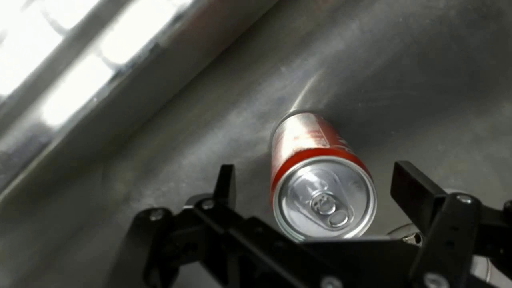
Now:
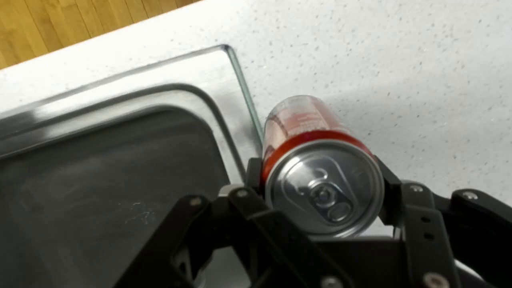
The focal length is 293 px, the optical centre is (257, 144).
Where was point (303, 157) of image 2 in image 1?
moved
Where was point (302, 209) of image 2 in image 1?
moved
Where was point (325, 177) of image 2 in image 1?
moved
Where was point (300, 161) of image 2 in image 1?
moved
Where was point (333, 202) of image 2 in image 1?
moved
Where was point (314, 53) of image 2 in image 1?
out of view
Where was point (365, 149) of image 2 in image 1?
moved
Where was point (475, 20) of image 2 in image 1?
out of view
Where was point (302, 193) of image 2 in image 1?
moved
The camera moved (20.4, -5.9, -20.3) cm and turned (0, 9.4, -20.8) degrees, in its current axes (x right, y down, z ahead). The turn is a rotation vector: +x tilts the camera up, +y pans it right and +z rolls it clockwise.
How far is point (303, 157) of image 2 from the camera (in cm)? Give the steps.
Match in image 1: it moved, so can't triangulate
Depth ~ 13.0 cm
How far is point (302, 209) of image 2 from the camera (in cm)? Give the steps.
Match in image 1: it moved, so can't triangulate
Depth ~ 13.5 cm
